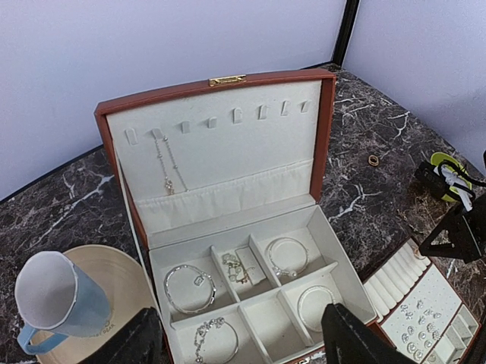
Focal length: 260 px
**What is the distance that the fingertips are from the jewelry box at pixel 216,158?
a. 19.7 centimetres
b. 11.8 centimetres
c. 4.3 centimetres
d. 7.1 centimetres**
a

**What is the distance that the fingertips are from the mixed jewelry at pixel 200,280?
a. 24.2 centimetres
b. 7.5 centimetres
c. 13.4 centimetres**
a

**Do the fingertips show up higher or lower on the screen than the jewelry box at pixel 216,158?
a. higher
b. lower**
b

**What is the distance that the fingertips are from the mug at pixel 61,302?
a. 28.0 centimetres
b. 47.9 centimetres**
a

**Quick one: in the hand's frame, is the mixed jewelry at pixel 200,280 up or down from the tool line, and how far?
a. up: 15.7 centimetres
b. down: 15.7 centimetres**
b

